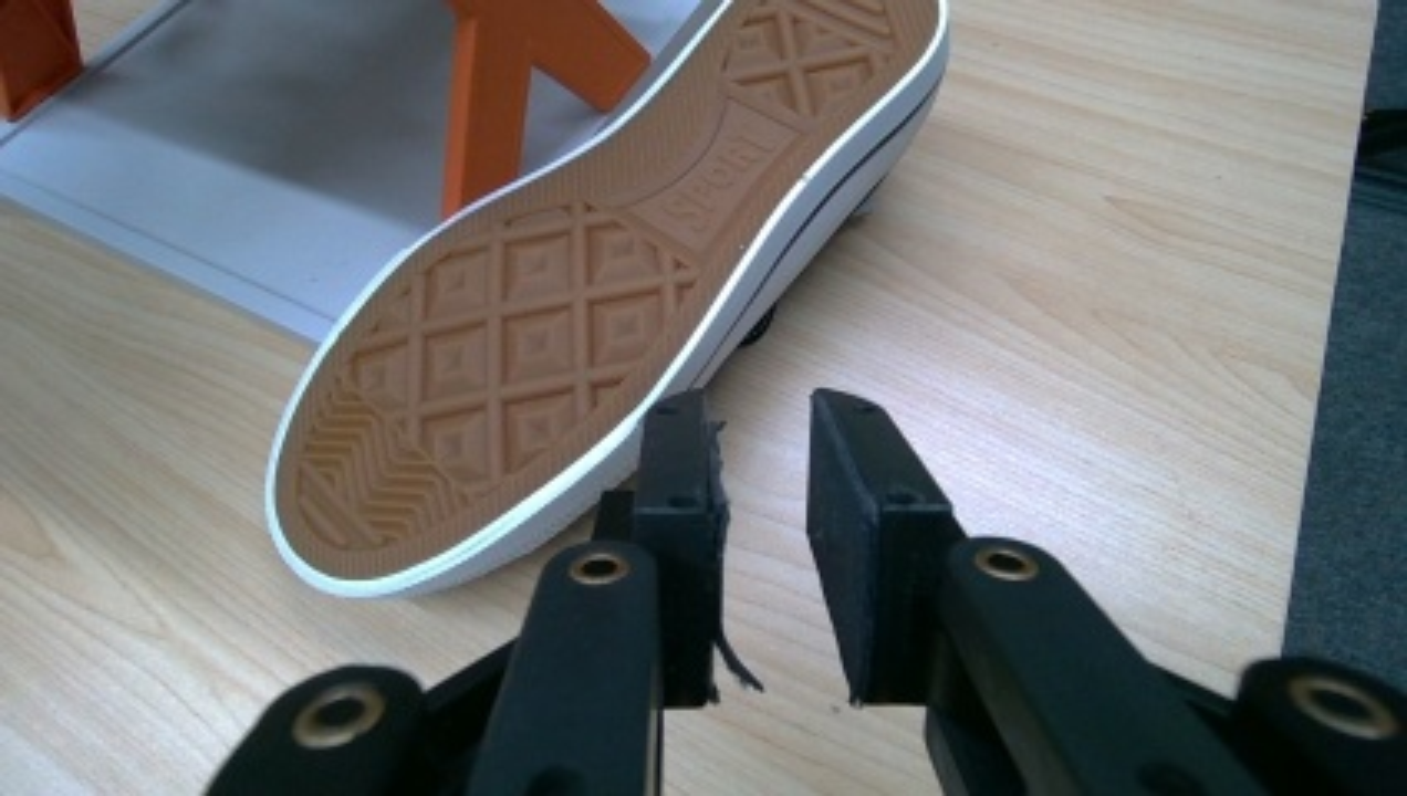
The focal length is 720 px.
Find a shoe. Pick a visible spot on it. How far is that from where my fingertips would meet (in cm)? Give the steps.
Where the fingertips would meet: at (759, 453), depth: about 11.2 cm
Shoe: at (579, 296), depth: about 18.9 cm
Ahead = object depth - fingertip depth = 18.9 - 11.2 = 7.7 cm
Right of the fingertips: about -4.1 cm
Down from the fingertips: about -3.5 cm
Total distance = sqrt(ahead^2 + right^2 + down^2) = sqrt(7.7^2 + (-4.1)^2 + (-3.5)^2) = 9.4 cm
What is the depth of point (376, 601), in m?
0.214
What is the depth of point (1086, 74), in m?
0.310
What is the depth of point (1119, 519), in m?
0.218
